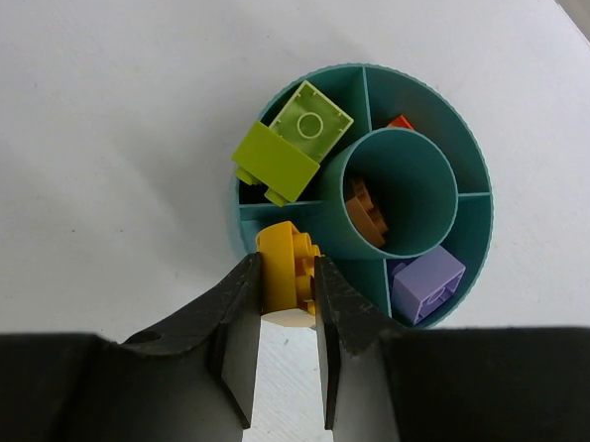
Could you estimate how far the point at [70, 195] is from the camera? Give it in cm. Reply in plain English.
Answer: I'd say 25.0 cm.
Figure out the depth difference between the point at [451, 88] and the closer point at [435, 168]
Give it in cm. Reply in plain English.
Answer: Roughly 14.3 cm.
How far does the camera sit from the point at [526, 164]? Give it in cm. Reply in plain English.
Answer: Roughly 35.2 cm.
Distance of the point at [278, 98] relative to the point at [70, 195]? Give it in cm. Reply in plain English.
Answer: ~15.4 cm
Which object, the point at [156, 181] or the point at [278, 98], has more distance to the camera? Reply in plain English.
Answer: the point at [156, 181]
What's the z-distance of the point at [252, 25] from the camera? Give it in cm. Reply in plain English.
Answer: Roughly 29.4 cm.
